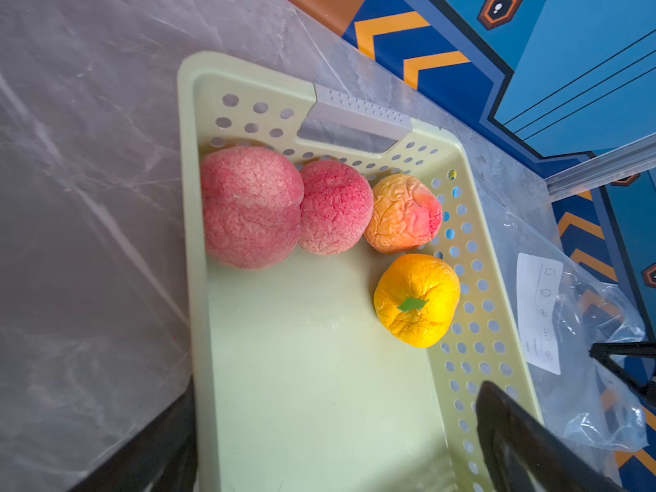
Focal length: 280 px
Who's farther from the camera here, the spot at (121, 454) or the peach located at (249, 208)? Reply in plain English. The peach located at (249, 208) lies farther out.
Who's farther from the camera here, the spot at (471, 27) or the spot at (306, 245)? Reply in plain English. The spot at (471, 27) lies farther out.
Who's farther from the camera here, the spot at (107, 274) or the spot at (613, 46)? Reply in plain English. The spot at (613, 46) lies farther out.
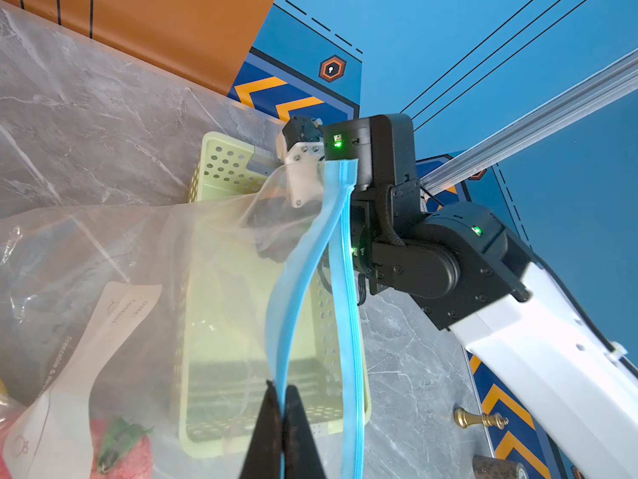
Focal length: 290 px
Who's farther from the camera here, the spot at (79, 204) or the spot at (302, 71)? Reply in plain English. The spot at (302, 71) lies farther out.
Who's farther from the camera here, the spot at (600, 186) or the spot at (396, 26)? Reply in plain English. The spot at (600, 186) lies farther out.
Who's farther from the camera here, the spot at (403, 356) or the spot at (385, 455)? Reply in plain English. The spot at (403, 356) lies farther out.
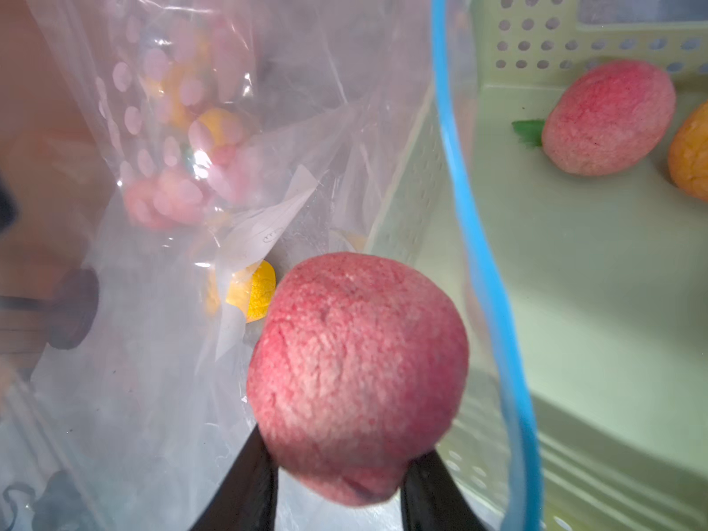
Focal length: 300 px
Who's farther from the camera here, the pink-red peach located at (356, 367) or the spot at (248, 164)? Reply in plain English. The spot at (248, 164) lies farther out.
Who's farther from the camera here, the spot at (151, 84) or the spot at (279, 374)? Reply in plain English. The spot at (151, 84) lies farther out.
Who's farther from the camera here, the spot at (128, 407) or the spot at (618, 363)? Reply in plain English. The spot at (128, 407) lies farther out.
